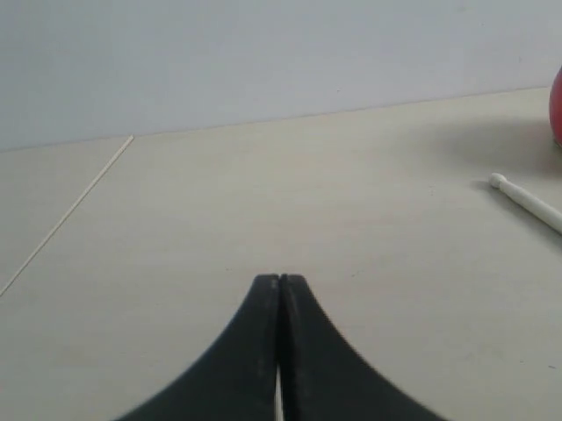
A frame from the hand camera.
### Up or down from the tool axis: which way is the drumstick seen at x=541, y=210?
Move the gripper down.

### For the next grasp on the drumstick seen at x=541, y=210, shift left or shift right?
My answer: right.

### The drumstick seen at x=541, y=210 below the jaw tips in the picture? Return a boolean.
False.

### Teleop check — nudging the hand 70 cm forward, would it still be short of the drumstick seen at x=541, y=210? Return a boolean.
false

